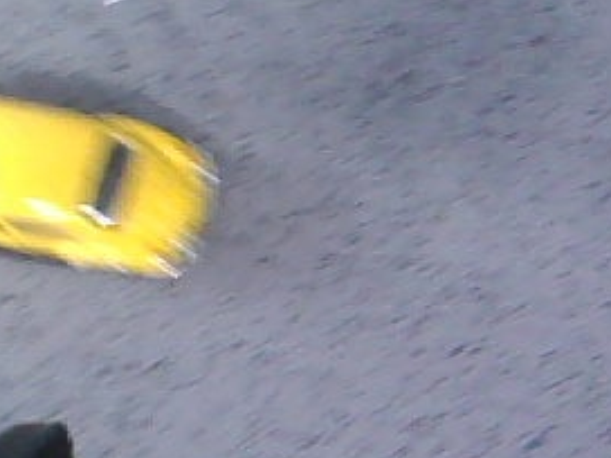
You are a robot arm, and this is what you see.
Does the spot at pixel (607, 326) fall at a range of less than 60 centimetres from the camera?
Yes
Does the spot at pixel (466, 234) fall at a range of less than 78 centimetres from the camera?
Yes
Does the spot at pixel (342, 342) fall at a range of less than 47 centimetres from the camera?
Yes
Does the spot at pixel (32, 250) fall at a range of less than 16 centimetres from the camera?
No
